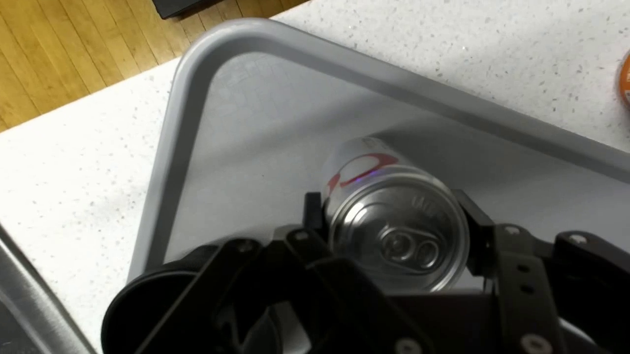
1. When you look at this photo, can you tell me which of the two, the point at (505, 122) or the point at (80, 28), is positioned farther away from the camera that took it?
the point at (80, 28)
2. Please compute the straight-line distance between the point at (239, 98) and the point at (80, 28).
around 1.078 m
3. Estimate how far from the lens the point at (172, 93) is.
around 0.240 m
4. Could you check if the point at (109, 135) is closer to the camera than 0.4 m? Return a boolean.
true
